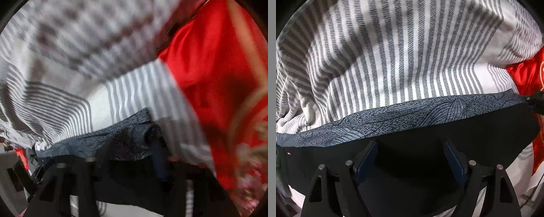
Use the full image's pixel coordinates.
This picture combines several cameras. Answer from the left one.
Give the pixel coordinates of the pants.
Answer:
(117, 142)

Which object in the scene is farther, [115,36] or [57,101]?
[57,101]

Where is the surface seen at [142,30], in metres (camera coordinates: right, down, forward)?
(0.011, -0.089, 0.087)

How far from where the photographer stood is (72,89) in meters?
0.152

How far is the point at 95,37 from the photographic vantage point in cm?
8.2

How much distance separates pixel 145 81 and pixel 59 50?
12.0 cm

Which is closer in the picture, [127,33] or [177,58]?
[127,33]

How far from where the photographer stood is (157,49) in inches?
4.67

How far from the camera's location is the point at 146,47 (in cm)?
11.3

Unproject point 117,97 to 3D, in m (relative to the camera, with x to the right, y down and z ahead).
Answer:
(-0.023, -0.024, 0.161)

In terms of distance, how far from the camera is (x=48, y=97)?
0.474ft

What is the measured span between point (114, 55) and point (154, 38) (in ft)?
0.177

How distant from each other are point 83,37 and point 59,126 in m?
0.249

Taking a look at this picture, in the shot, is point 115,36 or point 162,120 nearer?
point 115,36

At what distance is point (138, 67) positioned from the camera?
0.473ft

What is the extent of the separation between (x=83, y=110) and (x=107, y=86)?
3.13 inches

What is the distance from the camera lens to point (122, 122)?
14.5cm

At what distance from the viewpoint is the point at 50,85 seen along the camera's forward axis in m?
0.120
